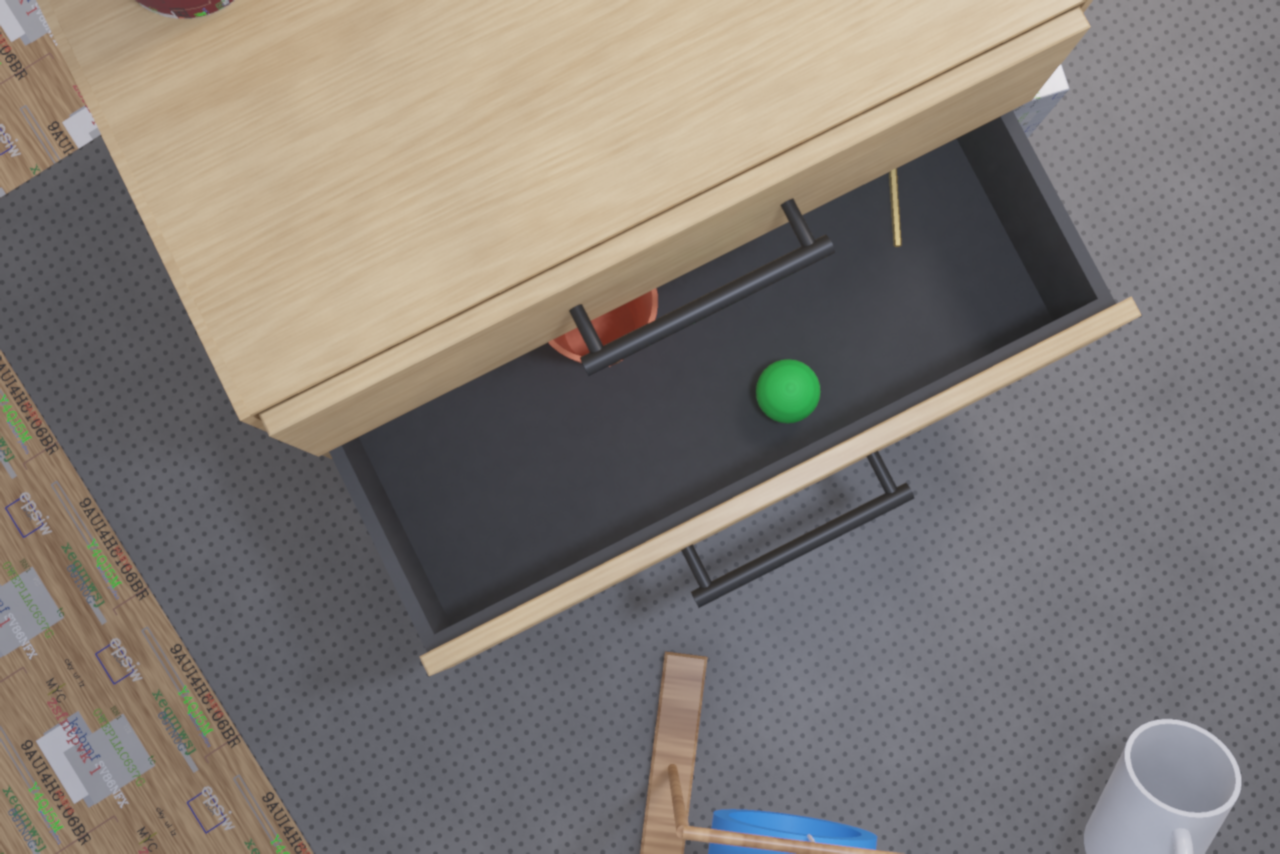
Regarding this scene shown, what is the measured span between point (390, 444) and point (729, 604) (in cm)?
28.5

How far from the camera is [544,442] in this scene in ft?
3.67

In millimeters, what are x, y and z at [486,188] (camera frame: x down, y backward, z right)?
(-115, -851, -74)

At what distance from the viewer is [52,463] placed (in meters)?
2.21

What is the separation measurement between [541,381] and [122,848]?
1311 mm

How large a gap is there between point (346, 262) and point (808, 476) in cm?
29.3

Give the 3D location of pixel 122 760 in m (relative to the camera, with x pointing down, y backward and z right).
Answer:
(0.411, -2.176, -0.638)

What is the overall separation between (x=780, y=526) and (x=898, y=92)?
0.47 m

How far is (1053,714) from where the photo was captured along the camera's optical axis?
1.25 metres

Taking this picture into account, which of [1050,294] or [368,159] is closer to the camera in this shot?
[368,159]

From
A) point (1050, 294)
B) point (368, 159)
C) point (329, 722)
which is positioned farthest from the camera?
point (329, 722)

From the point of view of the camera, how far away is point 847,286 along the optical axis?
1126 millimetres

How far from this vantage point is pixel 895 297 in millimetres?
1126

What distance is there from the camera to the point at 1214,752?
3.448 feet

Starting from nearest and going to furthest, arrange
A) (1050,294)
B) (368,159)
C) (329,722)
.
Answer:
(368,159), (1050,294), (329,722)

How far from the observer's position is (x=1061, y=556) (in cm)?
125.8

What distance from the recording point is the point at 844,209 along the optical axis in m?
1.13

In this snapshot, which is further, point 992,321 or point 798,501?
point 798,501

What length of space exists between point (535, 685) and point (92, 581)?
112.4cm

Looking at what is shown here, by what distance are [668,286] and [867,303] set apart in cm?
12.7

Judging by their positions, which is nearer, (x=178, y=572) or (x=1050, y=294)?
(x=1050, y=294)

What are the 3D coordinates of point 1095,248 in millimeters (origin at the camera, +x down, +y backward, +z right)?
(-129, -1278, 330)

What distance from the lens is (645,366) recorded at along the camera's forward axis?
1.12 metres
